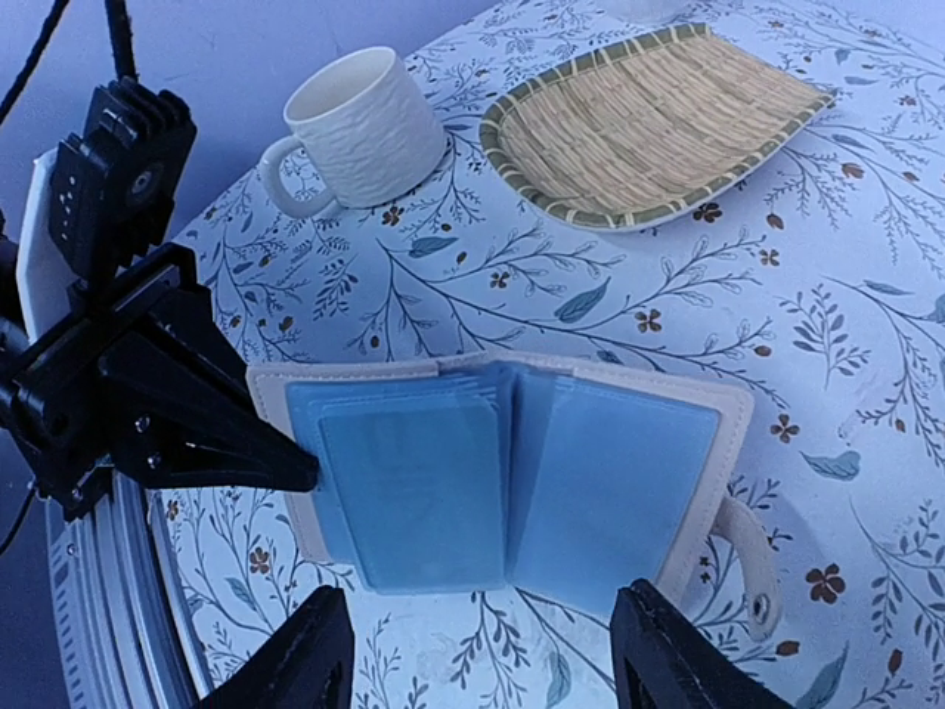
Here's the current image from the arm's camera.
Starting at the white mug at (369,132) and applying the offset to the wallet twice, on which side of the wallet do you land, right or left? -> Right
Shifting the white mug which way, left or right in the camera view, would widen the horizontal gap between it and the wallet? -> Left
